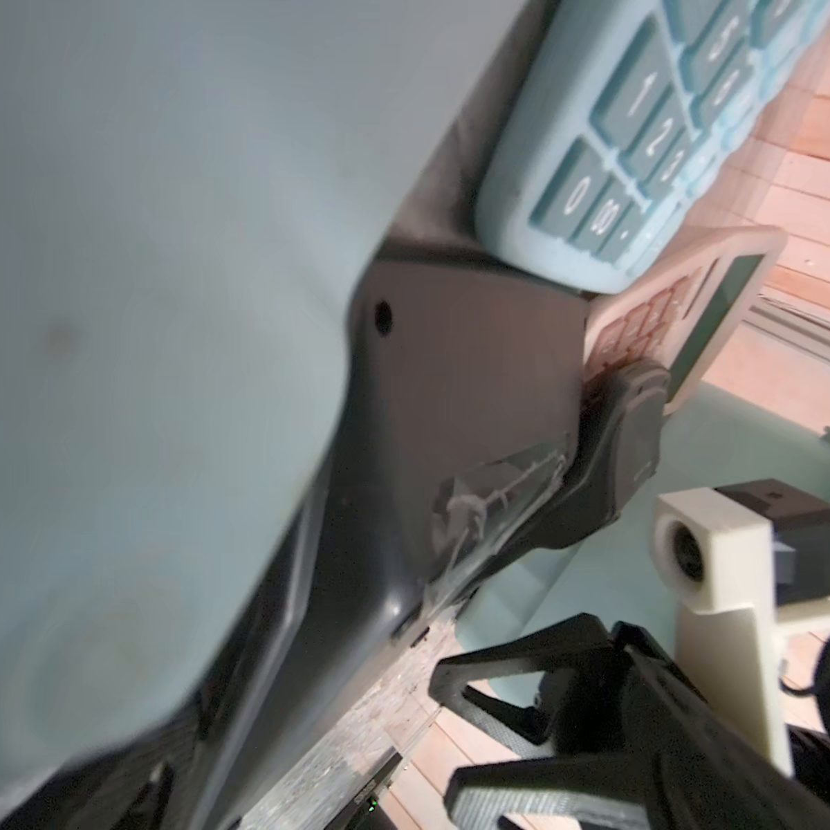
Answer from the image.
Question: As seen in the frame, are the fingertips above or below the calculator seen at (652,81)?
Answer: below

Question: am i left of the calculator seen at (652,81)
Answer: yep

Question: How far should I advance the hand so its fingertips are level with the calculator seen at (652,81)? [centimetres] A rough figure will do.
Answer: 3 centimetres

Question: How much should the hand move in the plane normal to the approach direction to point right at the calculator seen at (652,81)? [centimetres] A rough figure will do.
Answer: 4 centimetres right and 10 centimetres up

